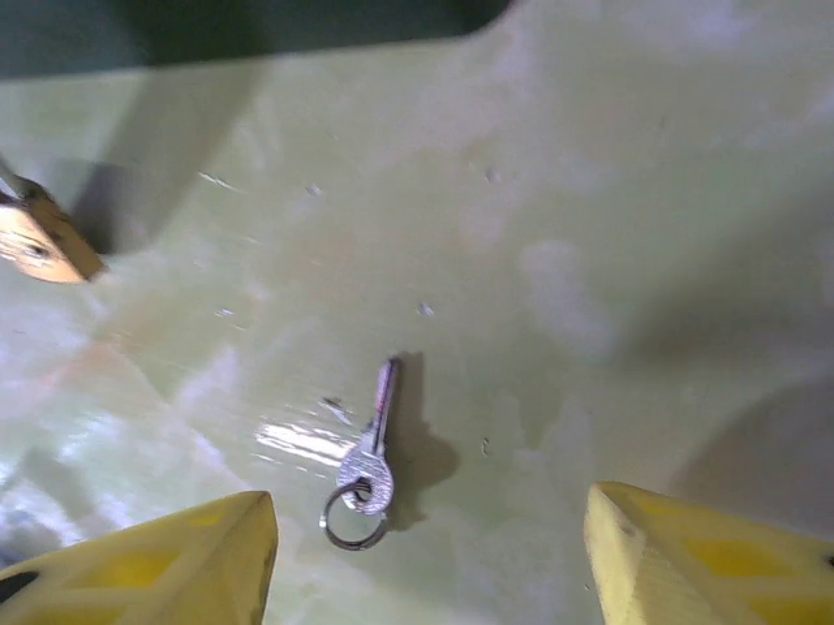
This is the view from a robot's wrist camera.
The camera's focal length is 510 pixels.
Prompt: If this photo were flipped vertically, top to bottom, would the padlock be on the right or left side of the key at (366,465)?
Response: left

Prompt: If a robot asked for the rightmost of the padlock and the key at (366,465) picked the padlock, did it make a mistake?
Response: yes

